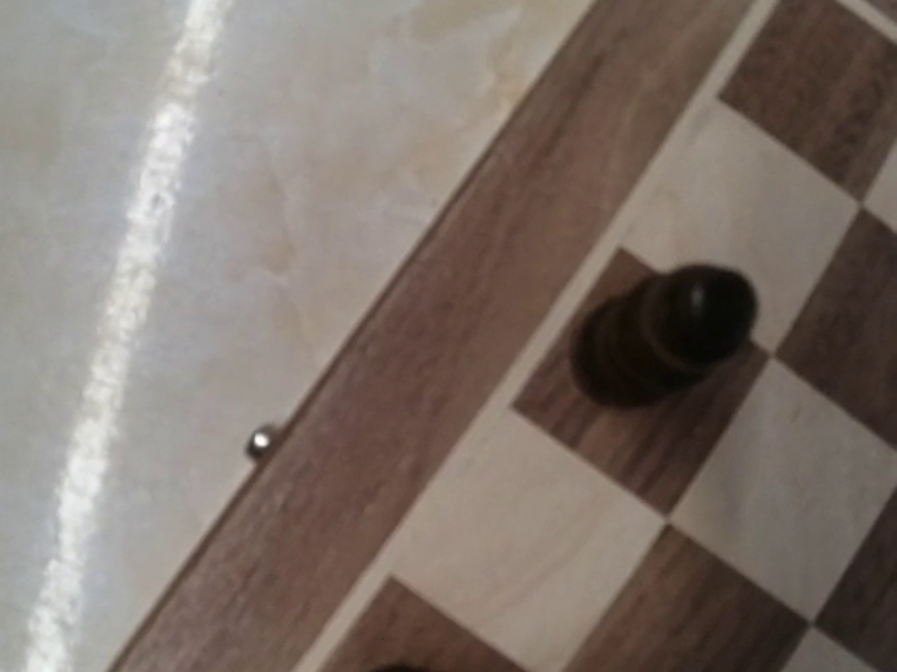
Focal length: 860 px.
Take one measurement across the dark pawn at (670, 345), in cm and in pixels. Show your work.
True size ≈ 1.4 cm
Edge pixels: (639, 283), (690, 386)
Size in pixels = √((690 − 639)² + (386 − 283)²) = 115 px
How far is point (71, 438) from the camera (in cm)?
15.6
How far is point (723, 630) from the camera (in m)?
0.122
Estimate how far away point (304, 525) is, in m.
0.128
